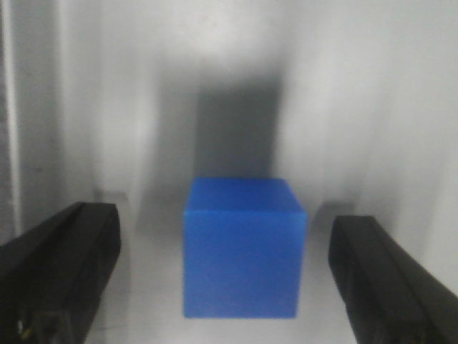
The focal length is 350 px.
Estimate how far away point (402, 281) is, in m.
0.082
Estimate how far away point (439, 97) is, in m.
0.131
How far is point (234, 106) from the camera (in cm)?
12.8
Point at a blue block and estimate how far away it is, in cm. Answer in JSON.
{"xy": [245, 223], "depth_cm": 9.9}
